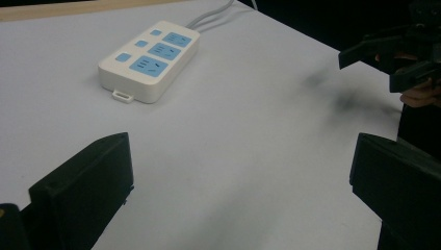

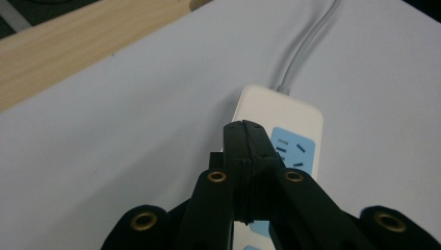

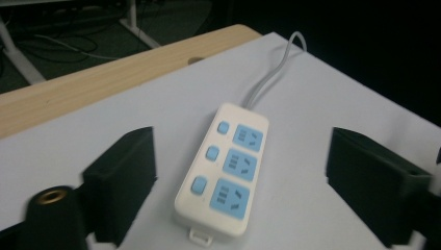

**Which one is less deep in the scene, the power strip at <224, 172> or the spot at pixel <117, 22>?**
The power strip at <224, 172>, by the look of it.

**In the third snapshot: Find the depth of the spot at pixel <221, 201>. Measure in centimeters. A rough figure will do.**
The spot at pixel <221, 201> sits about 22 cm away.

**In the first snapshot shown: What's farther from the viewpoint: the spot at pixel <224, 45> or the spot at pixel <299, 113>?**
The spot at pixel <224, 45> is farther.

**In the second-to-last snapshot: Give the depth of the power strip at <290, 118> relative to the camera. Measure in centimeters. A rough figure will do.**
Depth: 18 cm.

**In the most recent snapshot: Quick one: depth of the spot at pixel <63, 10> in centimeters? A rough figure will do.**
It's about 168 cm away.

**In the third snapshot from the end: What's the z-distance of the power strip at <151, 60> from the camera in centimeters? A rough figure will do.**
Roughly 27 cm from the viewpoint.

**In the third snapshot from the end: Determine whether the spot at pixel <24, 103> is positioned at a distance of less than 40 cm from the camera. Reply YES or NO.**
YES

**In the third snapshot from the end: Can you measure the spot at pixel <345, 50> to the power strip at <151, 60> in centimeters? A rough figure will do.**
My estimate is 27 cm.

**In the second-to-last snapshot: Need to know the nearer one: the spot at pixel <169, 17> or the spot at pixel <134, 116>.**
The spot at pixel <134, 116>, I think.

